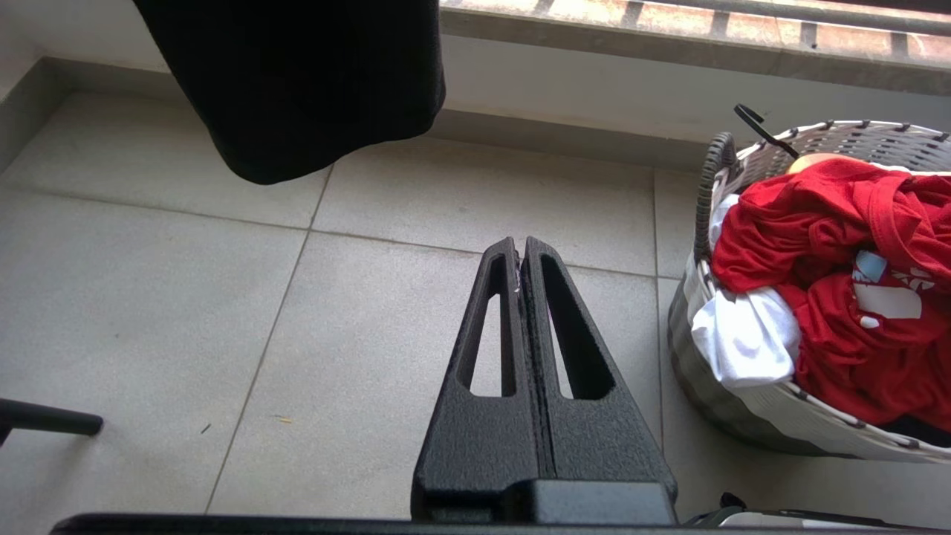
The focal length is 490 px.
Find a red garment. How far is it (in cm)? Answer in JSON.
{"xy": [843, 209], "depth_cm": 37.4}
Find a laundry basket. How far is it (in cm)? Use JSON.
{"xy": [770, 414], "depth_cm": 47.2}
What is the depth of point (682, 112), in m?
0.81
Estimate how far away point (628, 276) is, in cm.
81.4
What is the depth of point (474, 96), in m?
0.85
